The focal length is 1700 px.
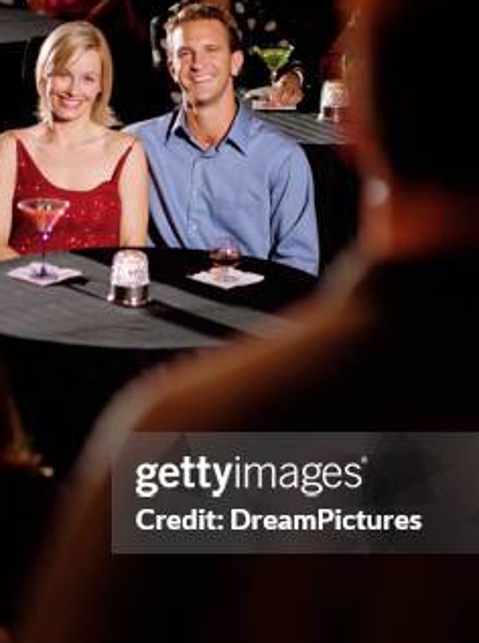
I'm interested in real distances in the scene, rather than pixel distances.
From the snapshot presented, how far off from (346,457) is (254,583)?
9 cm

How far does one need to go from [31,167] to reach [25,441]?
69.5 inches

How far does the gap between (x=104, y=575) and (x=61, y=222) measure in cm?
376

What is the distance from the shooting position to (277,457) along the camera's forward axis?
2.89 ft

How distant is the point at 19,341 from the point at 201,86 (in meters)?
1.19

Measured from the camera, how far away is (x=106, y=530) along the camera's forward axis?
86 centimetres

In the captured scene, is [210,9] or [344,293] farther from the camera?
[210,9]

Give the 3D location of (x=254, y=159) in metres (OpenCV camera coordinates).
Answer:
(0.04, -0.44, 4.62)

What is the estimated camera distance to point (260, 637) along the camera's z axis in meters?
0.84

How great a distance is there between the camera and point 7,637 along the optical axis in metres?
2.64

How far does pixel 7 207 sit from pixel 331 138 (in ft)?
4.16

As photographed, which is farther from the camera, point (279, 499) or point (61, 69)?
point (61, 69)

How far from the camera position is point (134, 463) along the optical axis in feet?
2.99

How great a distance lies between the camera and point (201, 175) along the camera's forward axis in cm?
464

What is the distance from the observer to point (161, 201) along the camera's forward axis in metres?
4.73

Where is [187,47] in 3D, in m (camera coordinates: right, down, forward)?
(-0.14, -0.73, 4.49)

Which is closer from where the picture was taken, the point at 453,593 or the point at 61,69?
the point at 453,593

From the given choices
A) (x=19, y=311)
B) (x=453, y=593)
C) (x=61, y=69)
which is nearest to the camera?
(x=453, y=593)

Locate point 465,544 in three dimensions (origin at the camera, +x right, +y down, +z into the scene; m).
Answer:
(0.11, 0.11, 0.86)

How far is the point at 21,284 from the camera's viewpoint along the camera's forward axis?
3987 mm

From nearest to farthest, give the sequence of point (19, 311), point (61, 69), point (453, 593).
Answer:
point (453, 593) < point (19, 311) < point (61, 69)

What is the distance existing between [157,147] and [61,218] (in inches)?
13.9

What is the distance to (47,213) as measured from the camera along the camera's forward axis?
13.3 feet
